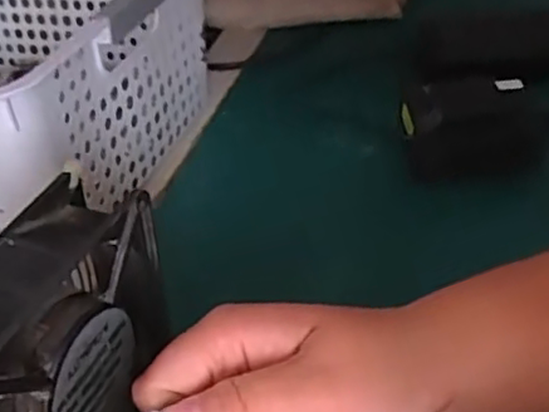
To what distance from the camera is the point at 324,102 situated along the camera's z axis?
21.06 inches

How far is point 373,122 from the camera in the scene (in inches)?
20.82

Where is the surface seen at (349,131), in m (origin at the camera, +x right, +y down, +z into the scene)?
(0.049, -0.049, 0.522)

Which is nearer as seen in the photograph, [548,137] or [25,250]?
[25,250]

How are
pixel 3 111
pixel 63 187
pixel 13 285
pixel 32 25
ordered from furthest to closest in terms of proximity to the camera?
pixel 32 25 > pixel 3 111 > pixel 63 187 > pixel 13 285

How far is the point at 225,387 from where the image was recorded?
0.243 meters

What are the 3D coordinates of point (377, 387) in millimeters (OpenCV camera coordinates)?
(34, 61, 251)

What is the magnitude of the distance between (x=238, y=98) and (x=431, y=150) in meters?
0.160

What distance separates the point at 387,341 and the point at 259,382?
49 mm

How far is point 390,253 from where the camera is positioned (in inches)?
20.11

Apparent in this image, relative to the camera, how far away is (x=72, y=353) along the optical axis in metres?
0.277

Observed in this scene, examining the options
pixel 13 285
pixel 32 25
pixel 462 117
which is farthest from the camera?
pixel 32 25

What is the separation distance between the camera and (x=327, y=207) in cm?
52.4

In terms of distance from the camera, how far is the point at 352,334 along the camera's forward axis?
0.257 metres

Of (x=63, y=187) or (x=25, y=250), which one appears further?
(x=63, y=187)

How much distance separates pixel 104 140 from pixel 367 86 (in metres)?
0.199

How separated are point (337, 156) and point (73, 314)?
10.85 inches

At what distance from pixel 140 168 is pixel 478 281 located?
253mm

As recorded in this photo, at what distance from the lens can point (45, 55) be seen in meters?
0.645

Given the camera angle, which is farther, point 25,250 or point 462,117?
point 462,117

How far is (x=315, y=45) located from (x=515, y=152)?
0.731 ft

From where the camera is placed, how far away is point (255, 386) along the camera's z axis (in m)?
0.240

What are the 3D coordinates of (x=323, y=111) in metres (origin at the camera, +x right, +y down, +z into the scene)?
(0.032, -0.063, 0.528)
